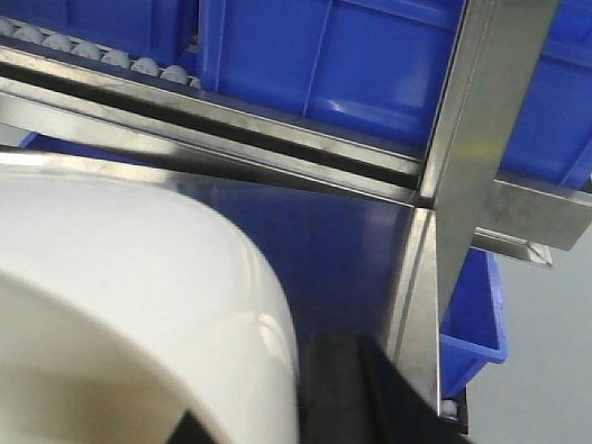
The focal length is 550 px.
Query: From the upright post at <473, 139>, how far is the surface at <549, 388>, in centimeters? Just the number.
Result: 99.1
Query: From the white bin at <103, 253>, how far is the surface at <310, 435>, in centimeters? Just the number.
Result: 4.2
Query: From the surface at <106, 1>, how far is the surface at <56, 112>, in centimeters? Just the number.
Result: 14.8
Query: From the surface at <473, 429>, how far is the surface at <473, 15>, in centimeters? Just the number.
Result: 101.0
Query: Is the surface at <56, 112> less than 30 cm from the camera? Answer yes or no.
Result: no
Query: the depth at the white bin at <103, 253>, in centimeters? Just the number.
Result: 8.7
